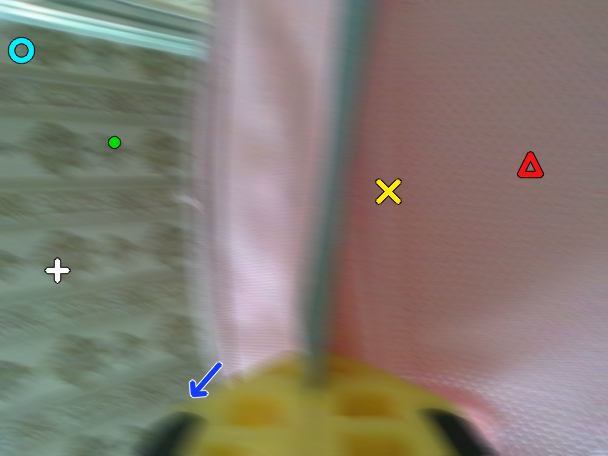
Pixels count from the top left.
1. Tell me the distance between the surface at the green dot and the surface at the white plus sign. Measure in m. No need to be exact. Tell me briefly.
~0.19 m
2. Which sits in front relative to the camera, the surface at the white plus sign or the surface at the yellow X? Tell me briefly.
It looks like the surface at the yellow X is nearer.
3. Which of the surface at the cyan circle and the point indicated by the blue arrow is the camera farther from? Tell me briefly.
Probably the point indicated by the blue arrow.
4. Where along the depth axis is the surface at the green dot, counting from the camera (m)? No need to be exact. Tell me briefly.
Depth: 0.52 m.
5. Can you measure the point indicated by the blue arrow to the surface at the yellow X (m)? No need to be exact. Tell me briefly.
Straight line: 0.60 m.
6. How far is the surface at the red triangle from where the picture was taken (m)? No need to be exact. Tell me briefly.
Maybe 0.09 m.
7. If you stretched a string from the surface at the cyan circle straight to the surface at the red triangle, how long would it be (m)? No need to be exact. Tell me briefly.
It's about 0.59 m.
